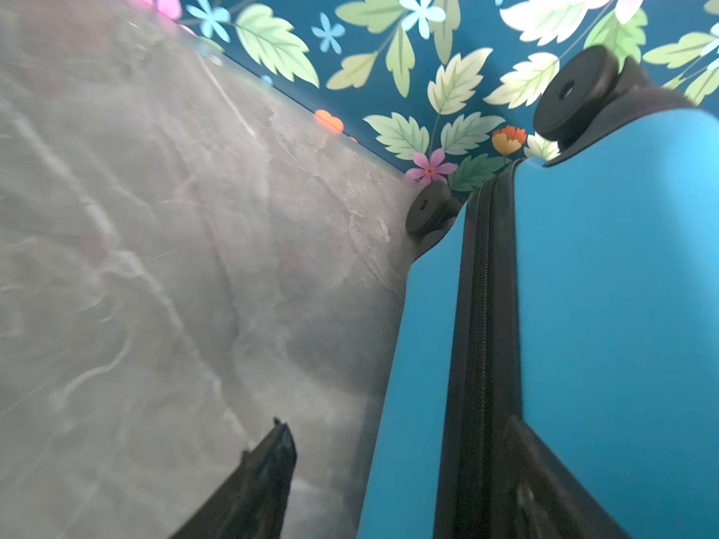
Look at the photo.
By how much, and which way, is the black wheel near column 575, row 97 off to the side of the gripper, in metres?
Maybe 0.105 metres right.
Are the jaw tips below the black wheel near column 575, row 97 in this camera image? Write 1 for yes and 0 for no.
1.
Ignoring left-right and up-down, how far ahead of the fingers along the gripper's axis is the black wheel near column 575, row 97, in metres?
Approx. 0.145 metres.
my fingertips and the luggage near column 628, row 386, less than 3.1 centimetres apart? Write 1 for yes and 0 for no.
0
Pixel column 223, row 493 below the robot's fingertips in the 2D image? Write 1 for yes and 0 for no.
1.
